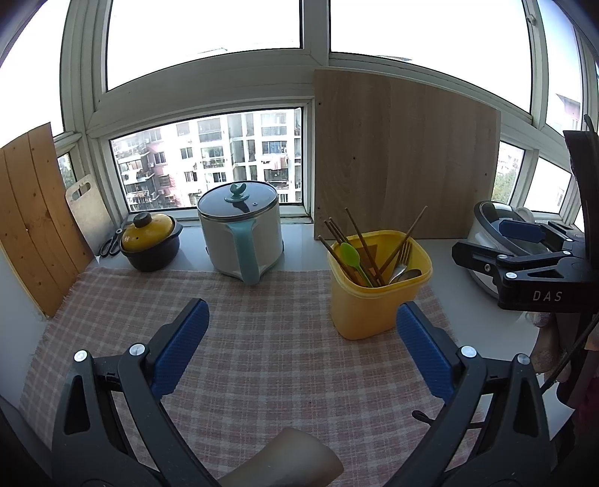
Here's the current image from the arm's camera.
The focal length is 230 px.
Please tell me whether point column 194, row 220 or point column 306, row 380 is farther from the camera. point column 194, row 220
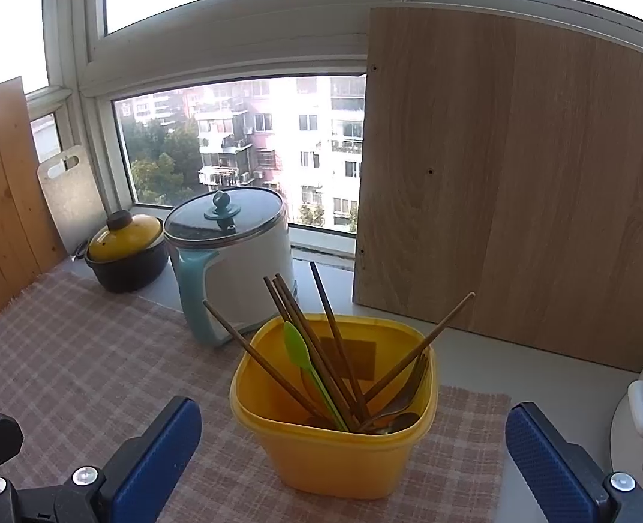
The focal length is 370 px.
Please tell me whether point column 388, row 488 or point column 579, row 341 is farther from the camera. point column 579, row 341
